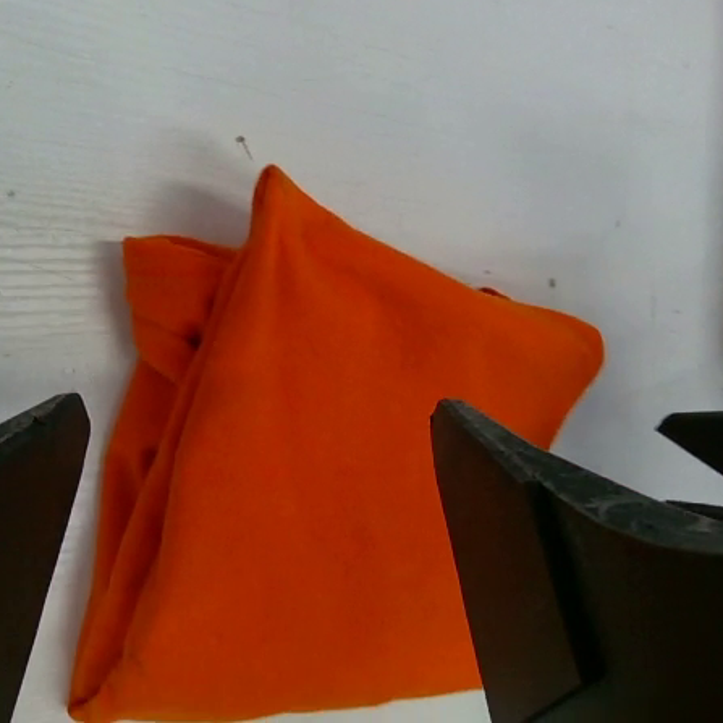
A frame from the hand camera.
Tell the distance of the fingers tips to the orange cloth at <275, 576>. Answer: The orange cloth at <275, 576> is 10.3 centimetres away.
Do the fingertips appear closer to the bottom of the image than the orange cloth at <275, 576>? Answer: No.
